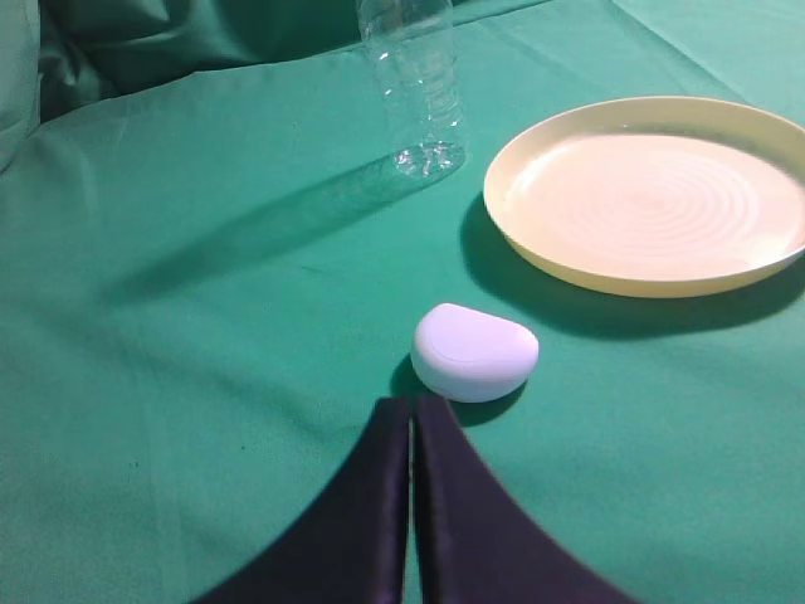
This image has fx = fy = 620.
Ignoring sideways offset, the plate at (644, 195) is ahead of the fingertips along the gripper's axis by 26.1 cm.
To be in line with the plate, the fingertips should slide 13.9 cm right.
